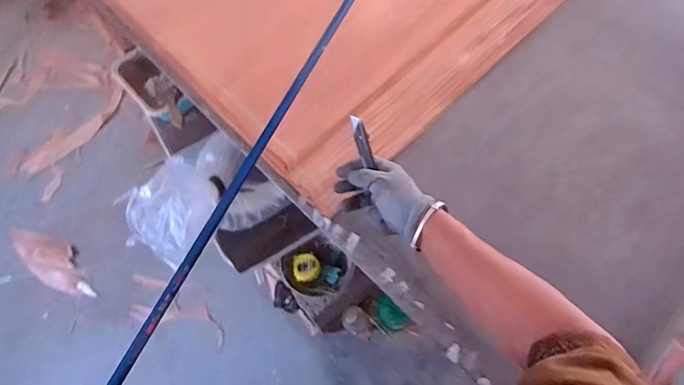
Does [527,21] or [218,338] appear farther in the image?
[218,338]

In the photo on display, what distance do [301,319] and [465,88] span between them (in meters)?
0.920

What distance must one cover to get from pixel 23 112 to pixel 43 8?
0.575 meters

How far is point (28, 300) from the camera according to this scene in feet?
4.707

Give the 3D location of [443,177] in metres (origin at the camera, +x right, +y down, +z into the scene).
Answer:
(0.161, -0.025, 0.675)

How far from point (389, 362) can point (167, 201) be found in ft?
2.888

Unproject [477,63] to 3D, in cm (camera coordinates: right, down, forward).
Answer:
(24.0, -22.7, 74.1)

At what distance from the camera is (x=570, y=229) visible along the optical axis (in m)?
0.622

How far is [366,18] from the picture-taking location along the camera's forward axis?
77.3 centimetres

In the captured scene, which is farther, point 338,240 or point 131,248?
point 131,248

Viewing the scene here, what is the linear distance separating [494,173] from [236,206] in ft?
1.521

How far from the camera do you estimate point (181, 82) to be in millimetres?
762

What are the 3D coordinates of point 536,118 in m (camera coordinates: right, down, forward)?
(0.316, -0.120, 0.687)

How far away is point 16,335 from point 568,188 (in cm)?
163.0

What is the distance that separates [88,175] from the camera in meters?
1.580

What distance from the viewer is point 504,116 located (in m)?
0.692

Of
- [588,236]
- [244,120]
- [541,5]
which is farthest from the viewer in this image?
[541,5]

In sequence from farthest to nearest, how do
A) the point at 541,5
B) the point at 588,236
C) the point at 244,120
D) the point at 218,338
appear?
1. the point at 218,338
2. the point at 541,5
3. the point at 244,120
4. the point at 588,236

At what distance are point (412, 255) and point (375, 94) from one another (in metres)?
0.278

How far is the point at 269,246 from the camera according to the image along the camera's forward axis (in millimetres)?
835

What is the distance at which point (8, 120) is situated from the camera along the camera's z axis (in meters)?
1.738

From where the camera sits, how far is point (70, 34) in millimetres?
1875

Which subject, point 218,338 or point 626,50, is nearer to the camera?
point 626,50
